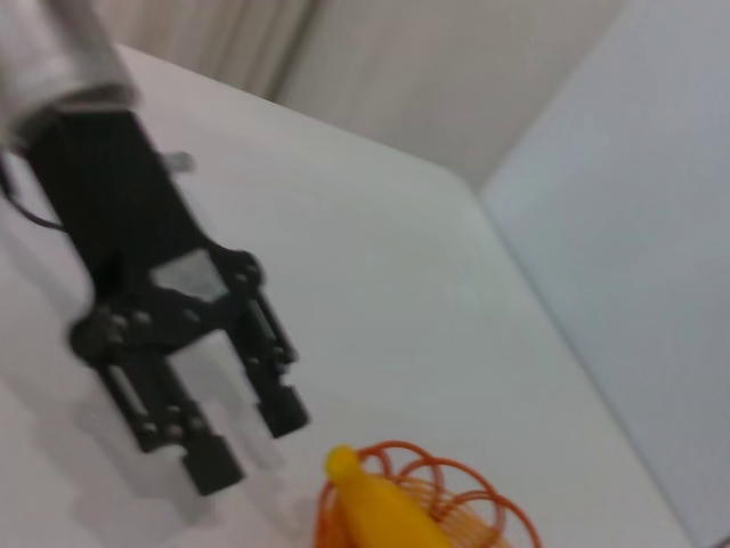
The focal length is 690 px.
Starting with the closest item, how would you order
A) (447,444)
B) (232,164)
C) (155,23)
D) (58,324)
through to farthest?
(58,324)
(447,444)
(232,164)
(155,23)

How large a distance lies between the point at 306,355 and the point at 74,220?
0.178 metres

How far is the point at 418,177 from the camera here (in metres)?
0.647

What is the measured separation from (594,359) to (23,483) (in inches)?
16.79

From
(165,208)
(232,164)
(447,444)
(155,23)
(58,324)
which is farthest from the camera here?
(155,23)

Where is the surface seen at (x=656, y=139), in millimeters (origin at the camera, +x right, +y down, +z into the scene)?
(224, -107, 549)

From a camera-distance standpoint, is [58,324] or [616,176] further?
[616,176]

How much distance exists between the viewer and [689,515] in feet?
1.534

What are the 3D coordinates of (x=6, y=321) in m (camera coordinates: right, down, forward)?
(-0.160, 0.020, 0.305)

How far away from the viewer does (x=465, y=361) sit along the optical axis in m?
0.469

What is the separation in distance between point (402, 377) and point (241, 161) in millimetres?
200

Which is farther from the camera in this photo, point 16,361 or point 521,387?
point 521,387

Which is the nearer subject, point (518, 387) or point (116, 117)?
point (116, 117)

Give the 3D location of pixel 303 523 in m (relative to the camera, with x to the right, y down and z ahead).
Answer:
(-0.031, 0.111, 0.310)

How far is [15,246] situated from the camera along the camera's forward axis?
33.8cm

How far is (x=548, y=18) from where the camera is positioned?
934mm

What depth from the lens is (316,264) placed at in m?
0.458

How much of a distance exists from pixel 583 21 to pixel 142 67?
59.7 centimetres

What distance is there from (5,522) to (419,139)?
0.942 meters

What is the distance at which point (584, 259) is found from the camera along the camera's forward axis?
58.3 cm

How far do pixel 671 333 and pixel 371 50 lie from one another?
0.897 m

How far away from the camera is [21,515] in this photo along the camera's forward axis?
0.252 metres

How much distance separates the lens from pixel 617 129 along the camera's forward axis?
58.1cm
